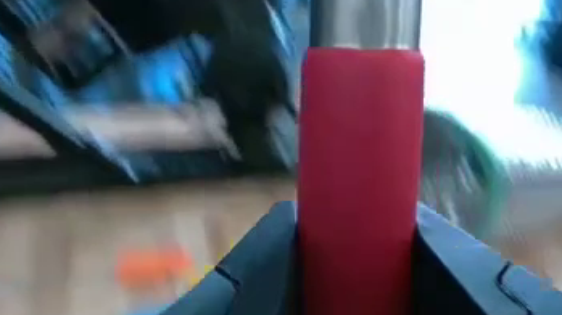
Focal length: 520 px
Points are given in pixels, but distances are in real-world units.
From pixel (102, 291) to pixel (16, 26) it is 26.1 cm.
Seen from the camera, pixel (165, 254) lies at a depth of 47.2 cm.
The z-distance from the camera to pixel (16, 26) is 23.1 cm.
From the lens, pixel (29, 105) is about 49.0 cm away.
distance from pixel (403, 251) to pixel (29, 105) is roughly 48.0 cm
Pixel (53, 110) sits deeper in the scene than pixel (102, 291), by 7.5 cm.
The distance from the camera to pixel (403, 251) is 8.5 cm.
